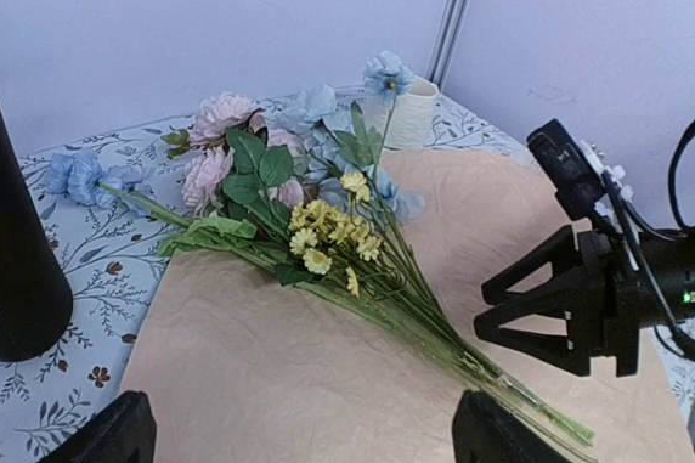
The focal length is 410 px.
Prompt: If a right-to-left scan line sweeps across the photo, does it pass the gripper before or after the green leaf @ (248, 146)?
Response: before

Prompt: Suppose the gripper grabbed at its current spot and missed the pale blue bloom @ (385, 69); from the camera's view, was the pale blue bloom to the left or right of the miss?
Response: right

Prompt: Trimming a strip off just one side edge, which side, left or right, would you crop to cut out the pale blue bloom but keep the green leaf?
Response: right

